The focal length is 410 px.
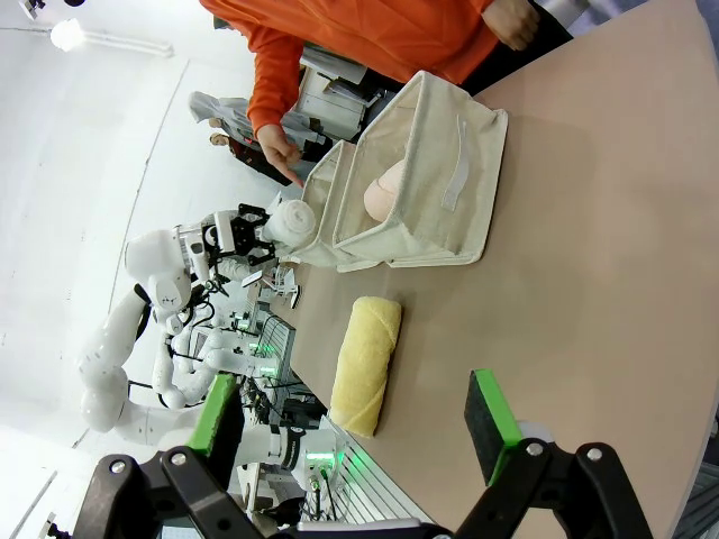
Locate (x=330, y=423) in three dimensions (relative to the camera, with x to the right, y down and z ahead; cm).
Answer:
(-8.9, 43.7, 116.3)

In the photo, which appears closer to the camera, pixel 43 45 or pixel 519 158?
pixel 519 158

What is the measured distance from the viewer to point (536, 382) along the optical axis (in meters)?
0.354

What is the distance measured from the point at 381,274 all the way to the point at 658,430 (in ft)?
1.925

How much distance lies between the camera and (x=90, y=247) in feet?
13.216

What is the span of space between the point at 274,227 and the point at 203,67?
5.007 m

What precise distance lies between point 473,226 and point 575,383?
0.237 m

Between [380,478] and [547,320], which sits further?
[380,478]

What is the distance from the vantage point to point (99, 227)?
4.081 metres

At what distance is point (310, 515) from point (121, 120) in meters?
4.967

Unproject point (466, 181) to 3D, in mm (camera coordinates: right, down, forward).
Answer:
(129, -117, 477)

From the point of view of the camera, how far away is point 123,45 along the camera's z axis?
4.064m

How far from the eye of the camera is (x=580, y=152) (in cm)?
36.2

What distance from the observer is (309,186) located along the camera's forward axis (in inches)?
39.10

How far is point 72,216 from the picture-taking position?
3.950 m

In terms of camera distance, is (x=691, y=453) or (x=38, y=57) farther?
(x=38, y=57)

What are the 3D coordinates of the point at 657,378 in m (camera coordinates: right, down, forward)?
(0.218, 0.075, 0.237)

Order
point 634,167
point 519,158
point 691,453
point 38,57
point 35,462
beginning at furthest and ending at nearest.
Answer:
point 38,57
point 35,462
point 519,158
point 634,167
point 691,453

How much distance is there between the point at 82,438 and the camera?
3.715 meters

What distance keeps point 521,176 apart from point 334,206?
1.221 ft

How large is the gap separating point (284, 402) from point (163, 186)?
345.2 centimetres

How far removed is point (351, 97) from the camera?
13.939 ft

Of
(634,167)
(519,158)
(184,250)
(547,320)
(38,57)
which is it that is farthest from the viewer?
(38,57)
